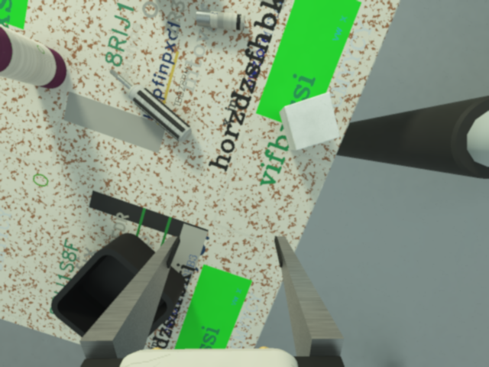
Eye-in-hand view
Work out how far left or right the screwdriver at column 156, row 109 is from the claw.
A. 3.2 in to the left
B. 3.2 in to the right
A
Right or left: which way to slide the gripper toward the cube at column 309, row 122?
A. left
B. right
B
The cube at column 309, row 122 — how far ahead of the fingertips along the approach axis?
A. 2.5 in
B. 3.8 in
B
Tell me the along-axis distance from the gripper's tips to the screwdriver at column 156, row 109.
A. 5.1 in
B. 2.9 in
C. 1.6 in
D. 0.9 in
A
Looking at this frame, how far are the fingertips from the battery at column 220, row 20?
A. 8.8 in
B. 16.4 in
A
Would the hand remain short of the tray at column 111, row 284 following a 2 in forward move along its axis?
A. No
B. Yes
B
